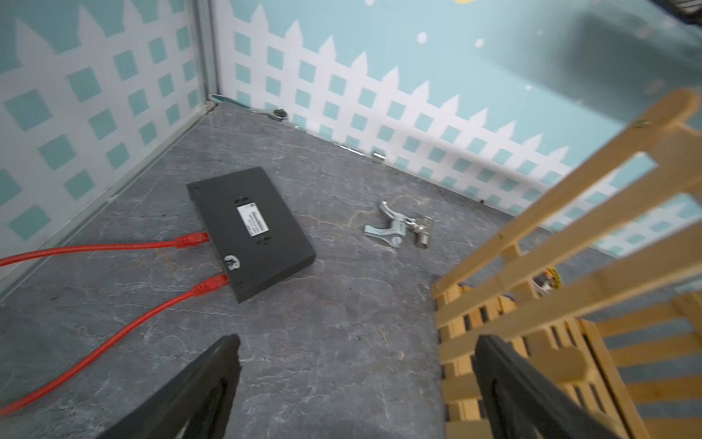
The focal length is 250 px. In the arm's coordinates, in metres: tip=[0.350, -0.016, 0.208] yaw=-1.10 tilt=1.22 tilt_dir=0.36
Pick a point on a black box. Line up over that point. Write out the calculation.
Black box: at (264, 249)
Going straight down, the gripper lands at: (293, 409)
Offset right in the picture: about -0.060 m
Offset up in the picture: about 0.137 m
Picture right, in the arm's axes = (cos(yaw), sin(yaw)) = (cos(-1.10), sin(-1.10)) = (0.454, -0.891)
Picture up, in the arm's axes = (-sin(yaw), cos(yaw)) = (0.891, 0.454)
Move = offset right * picture right + offset up * picture up = -0.060 * (0.454, -0.891) + 0.137 * (0.891, 0.454) = (0.095, 0.116) m
New position = tip + move = (0.350, -0.016) + (0.095, 0.116) = (0.445, 0.100) m
Length of the move = sqrt(0.095^2 + 0.116^2) = 0.150 m
Already lined up (within 0.02 m)? 0.150 >= 0.02, so no
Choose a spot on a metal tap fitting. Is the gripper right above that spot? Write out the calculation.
Metal tap fitting: at (418, 224)
Going straight down, the gripper lands at: (293, 409)
Offset right in the picture: about 0.161 m
Offset up in the picture: about 0.229 m
Picture right, in the arm's axes = (cos(yaw), sin(yaw)) = (cos(-1.10), sin(-1.10)) = (0.454, -0.891)
Picture up, in the arm's axes = (-sin(yaw), cos(yaw)) = (0.891, 0.454)
Move = offset right * picture right + offset up * picture up = 0.161 * (0.454, -0.891) + 0.229 * (0.891, 0.454) = (0.277, -0.039) m
New position = tip + move = (0.350, -0.016) + (0.277, -0.039) = (0.627, -0.055) m
Length of the move = sqrt(0.277^2 + (-0.039)^2) = 0.280 m
Lined up (within 0.02 m)? 0.280 >= 0.02, so no
